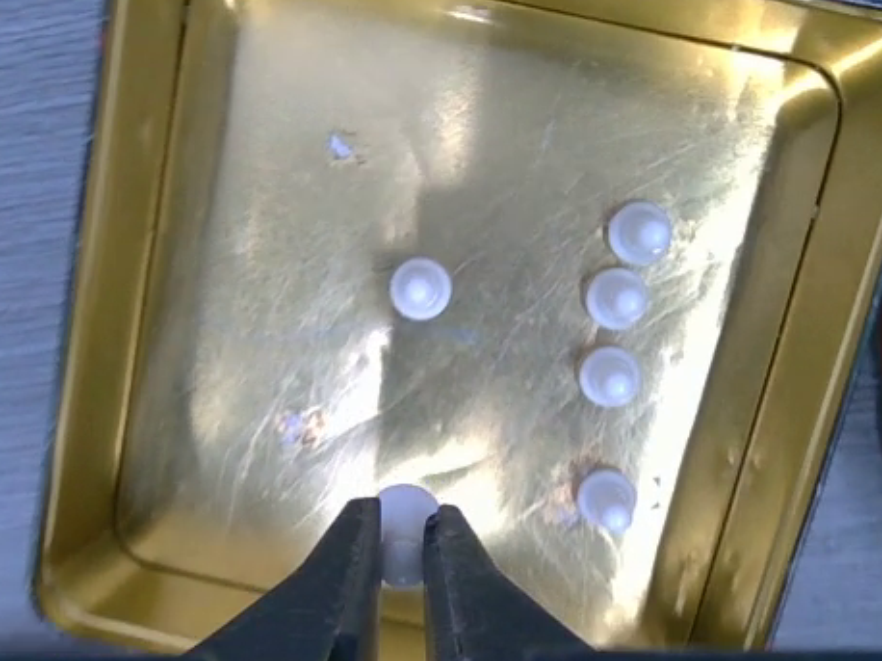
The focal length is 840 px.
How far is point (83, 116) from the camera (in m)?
0.224
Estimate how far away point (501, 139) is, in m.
0.215
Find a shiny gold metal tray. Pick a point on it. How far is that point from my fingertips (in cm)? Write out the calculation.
Where the fingertips would meet: at (398, 518), depth ~ 14.9 cm
Shiny gold metal tray: at (382, 106), depth ~ 21.5 cm
Forward = object depth - fingertip depth = 21.5 - 14.9 = 6.6 cm
Right of the fingertips ~ -0.6 cm
Down from the fingertips ~ -9.8 cm
Straight-line distance = sqrt(forward**2 + right**2 + down**2) = sqrt(6.6**2 + (-0.6)**2 + (-9.8)**2) = 11.8 cm
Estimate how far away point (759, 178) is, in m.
0.212
